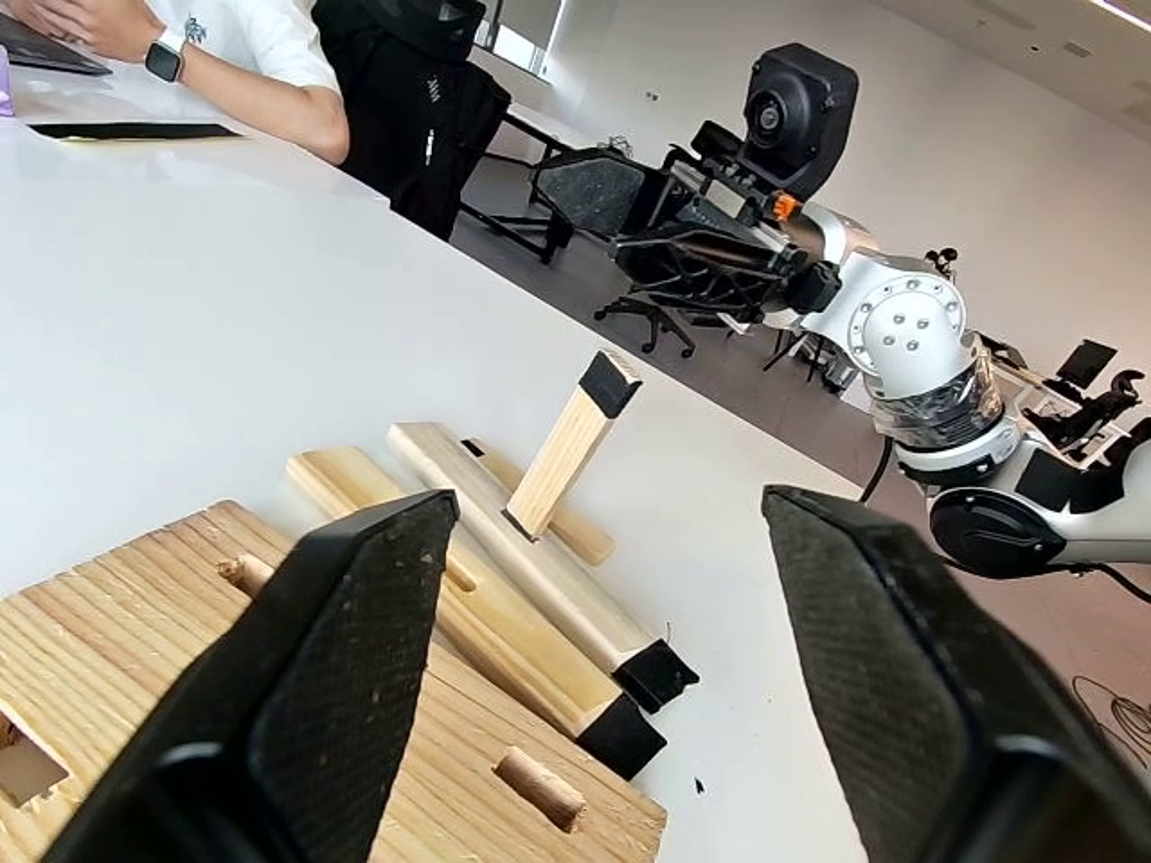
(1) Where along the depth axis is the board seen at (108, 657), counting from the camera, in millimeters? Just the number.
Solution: 181
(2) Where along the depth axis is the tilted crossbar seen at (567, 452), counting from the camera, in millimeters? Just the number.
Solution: 290
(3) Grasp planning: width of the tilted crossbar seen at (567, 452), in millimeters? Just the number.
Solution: 26
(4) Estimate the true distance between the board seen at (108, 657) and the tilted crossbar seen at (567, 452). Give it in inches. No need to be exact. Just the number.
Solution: 8
